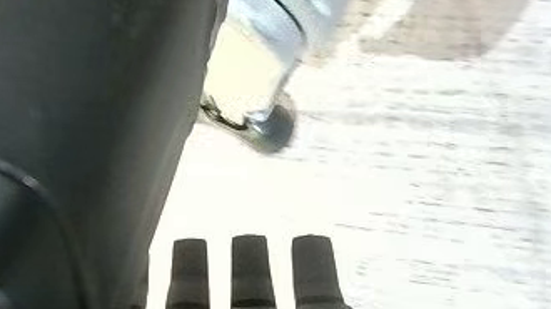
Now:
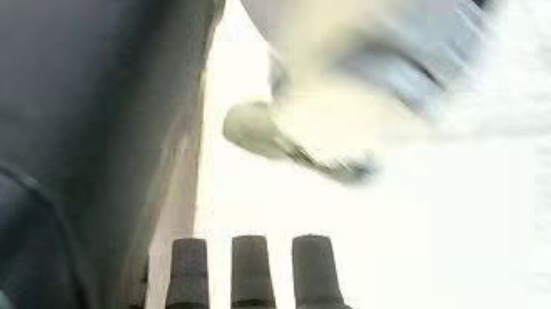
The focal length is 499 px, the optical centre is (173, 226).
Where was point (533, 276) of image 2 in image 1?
[416, 267]
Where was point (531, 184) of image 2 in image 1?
[430, 178]
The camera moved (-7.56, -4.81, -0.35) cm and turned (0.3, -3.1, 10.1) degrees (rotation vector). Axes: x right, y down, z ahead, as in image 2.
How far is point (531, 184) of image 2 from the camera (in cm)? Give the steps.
Match in image 1: (430, 178)
Lens distortion: small
Corrected for the turn = (430, 178) rotated by (-0.3, 3.1, -10.1) degrees = (452, 131)
Disparity in x = 452 − 531 = -79 px
Pixels from centre = 452 − 173 = 279 px
Depth = (focal length × move right − pixels from centre × move ahead) / disparity = (499 × (-7.56) − 279 × (-0.35)) / (-79) = (-3772.44 − (-97.65)) / (-79) = -3674.79 / (-79) = 46.5 cm
